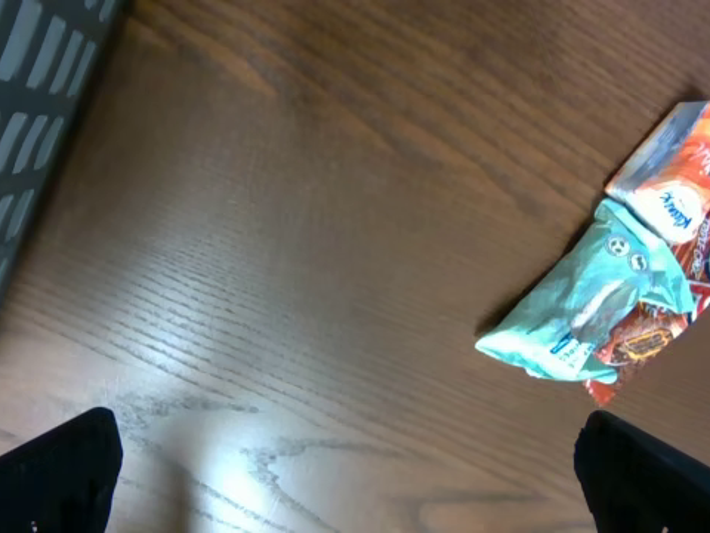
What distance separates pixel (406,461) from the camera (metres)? 0.332 m
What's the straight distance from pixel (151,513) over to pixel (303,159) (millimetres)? 251 mm
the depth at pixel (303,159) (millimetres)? 281 mm
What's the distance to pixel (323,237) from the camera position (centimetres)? 29.2 cm
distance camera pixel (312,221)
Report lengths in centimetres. 28.9 cm
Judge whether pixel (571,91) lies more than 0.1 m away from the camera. Yes
